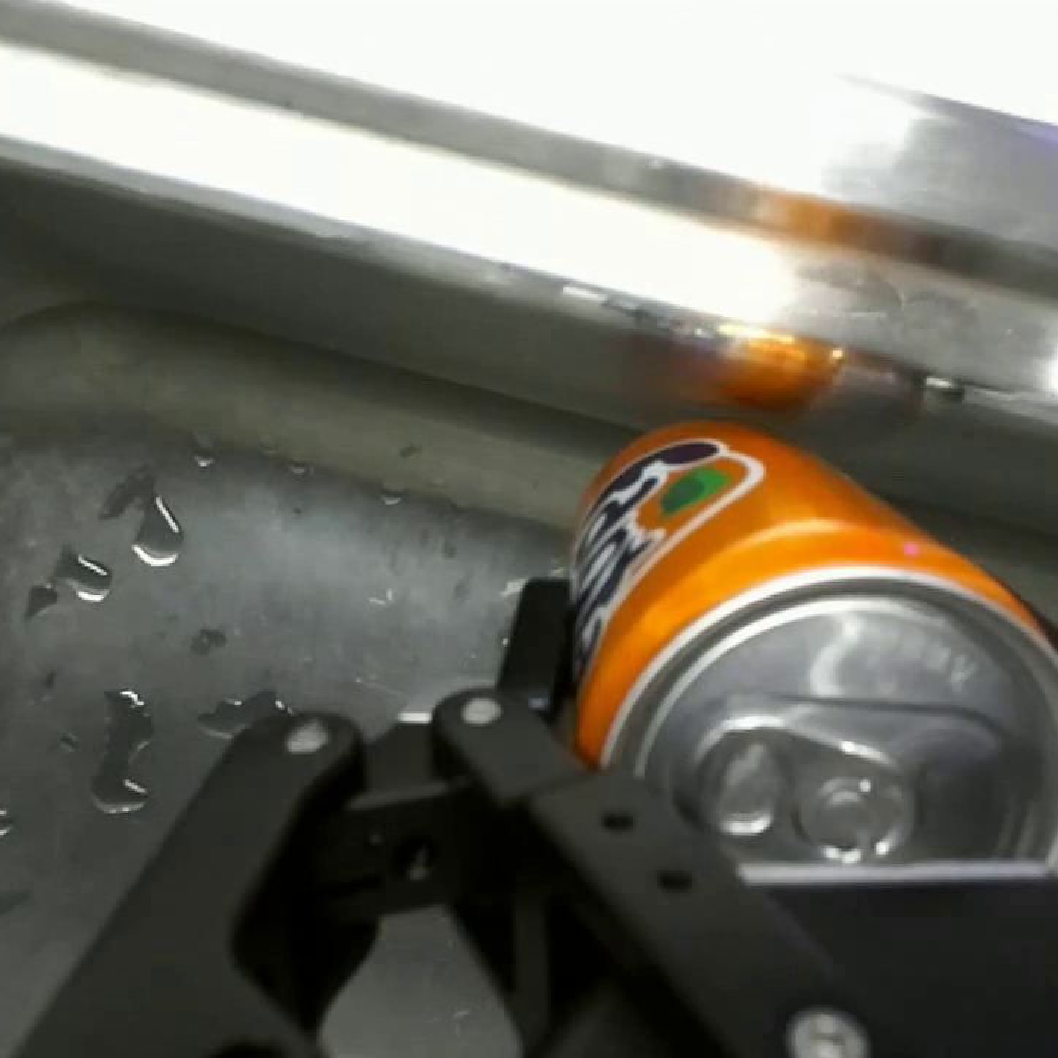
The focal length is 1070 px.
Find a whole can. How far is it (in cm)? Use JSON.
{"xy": [828, 685], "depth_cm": 12.8}
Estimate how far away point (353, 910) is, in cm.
11.6
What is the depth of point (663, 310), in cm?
16.7
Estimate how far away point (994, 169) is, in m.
0.159
